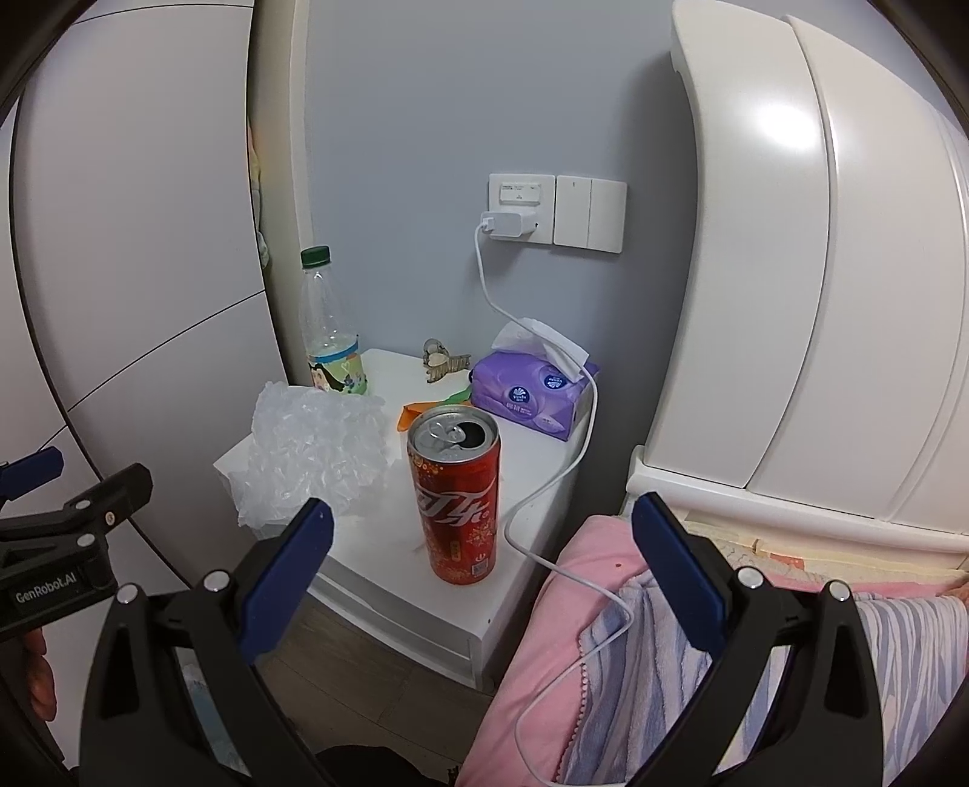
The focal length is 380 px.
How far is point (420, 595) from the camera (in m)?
0.275
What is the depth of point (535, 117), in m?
0.350
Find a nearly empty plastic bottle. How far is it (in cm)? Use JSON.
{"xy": [330, 327], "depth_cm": 38.6}
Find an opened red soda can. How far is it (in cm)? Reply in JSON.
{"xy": [458, 497], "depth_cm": 21.9}
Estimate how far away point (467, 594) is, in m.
0.280
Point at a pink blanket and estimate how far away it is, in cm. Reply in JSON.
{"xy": [533, 654], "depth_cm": 28.1}
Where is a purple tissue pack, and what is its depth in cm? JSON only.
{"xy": [533, 394], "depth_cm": 42.7}
